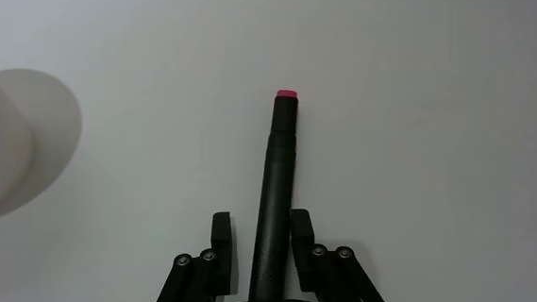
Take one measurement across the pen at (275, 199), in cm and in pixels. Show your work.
Physical size: about 1.6 cm
Endpoints: (260, 197), (290, 201)
Size in pixels = sqrt((290 - 260)^2 + (201 - 197)^2) = 30 px
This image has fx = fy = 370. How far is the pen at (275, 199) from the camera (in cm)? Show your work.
Depth = focal length * physical size / size in pixels = 370 * 1.6 / 30 = 19.7 cm
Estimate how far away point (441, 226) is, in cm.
20.9
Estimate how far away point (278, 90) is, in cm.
24.5
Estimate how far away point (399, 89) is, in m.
0.251
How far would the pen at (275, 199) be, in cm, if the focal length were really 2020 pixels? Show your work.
Depth = focal length * physical size / size in pixels = 2020 * 1.6 / 30 = 107.7 cm
